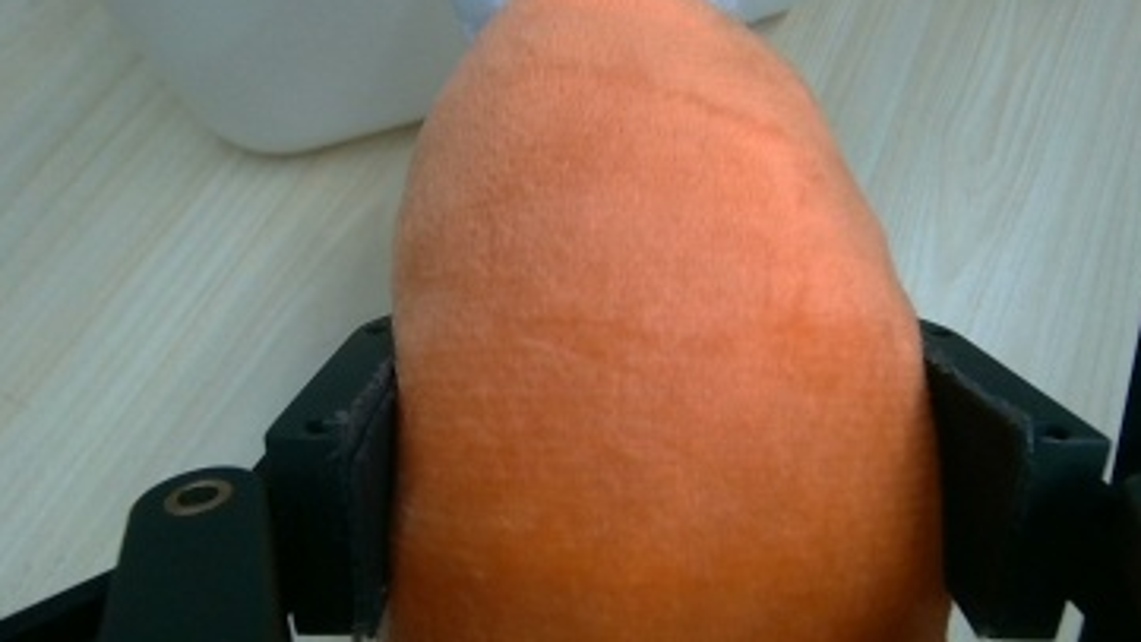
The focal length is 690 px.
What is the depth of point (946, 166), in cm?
25.8
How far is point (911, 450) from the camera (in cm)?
7.6
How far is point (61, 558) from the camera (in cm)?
19.8
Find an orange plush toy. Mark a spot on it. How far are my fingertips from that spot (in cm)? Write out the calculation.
Where the fingertips would meet: at (646, 359), depth ≈ 11.4 cm
Orange plush toy: at (668, 504), depth ≈ 6.5 cm
Ahead = object depth - fingertip depth = 6.5 - 11.4 = -4.9 cm
Right of the fingertips ≈ -0.2 cm
Down from the fingertips ≈ 1.1 cm
Total distance = sqrt(ahead^2 + right^2 + down^2) = sqrt((-4.9)^2 + (-0.2)^2 + 1.1^2) = 5.0 cm
